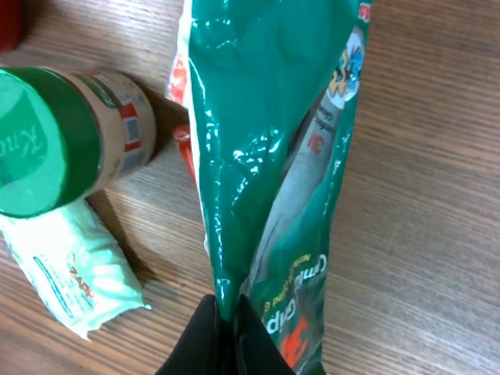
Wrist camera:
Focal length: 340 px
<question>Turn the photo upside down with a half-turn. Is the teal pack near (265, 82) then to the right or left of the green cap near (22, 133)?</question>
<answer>Left</answer>
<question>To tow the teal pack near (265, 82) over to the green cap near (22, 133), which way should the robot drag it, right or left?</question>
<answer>Left</answer>
